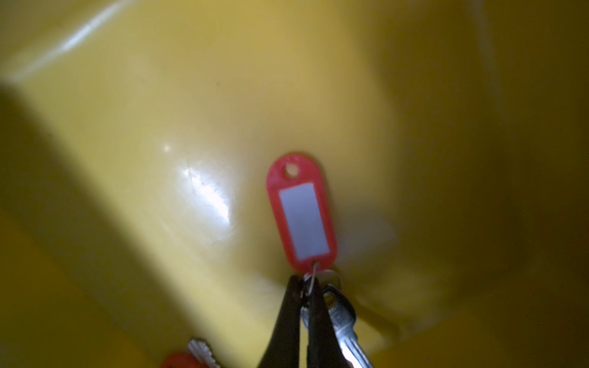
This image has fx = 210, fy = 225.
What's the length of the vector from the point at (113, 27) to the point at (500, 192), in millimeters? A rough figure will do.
165 mm.
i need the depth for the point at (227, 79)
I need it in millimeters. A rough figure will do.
74 mm.
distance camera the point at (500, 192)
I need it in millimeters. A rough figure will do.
93 mm.
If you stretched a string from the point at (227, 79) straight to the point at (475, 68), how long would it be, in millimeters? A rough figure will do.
95 mm.
